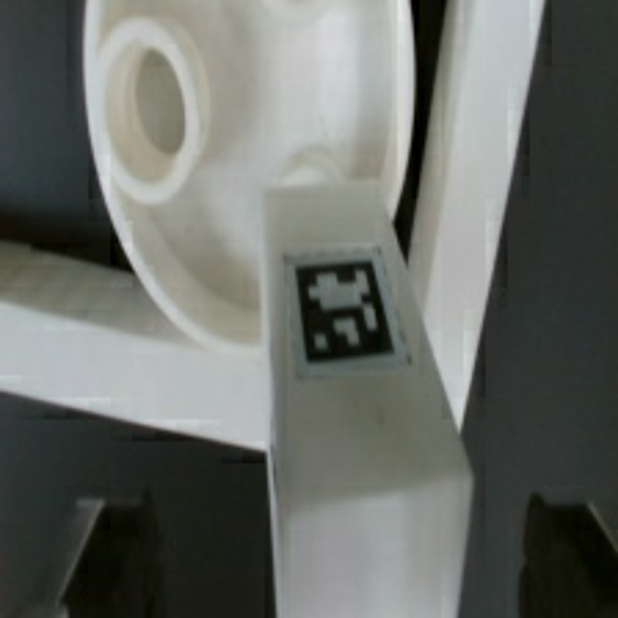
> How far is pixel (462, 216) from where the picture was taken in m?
0.144 metres
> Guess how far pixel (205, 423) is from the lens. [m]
0.161 metres
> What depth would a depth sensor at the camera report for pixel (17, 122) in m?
0.166 metres
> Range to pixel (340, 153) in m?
0.162 metres
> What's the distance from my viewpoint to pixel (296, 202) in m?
0.124 metres
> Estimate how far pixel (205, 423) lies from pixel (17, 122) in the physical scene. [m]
0.096 metres
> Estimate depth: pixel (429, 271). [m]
0.151 metres
